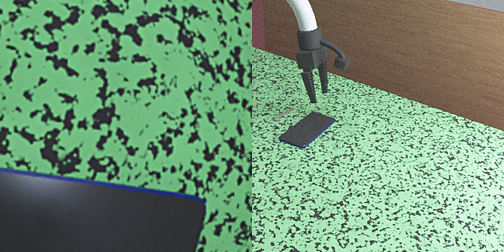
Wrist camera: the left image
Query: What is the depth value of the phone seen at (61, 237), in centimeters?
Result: 15.8
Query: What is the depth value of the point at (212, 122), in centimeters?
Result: 20.3
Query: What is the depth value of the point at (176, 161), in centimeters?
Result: 19.3
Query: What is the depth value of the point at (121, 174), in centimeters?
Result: 18.0
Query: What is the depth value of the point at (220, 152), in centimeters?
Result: 20.6
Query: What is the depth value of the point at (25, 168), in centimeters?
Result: 15.9
